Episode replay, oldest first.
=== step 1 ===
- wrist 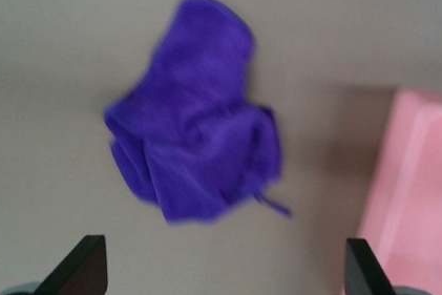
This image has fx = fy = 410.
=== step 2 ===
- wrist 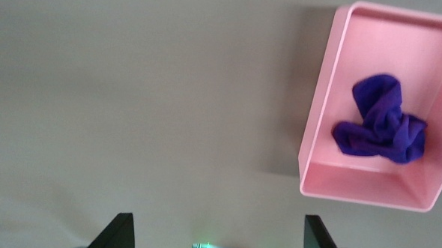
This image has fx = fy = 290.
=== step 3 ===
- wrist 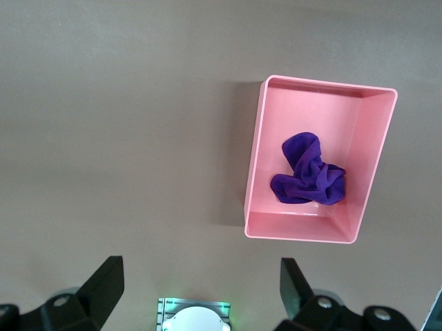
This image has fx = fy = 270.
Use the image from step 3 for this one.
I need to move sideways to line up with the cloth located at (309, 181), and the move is 19.0 cm right.
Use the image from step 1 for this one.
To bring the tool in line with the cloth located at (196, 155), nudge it left.
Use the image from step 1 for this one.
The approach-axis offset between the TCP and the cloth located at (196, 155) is 24.1 cm.
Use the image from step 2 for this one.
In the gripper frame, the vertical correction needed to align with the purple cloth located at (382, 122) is 1.1 cm up.
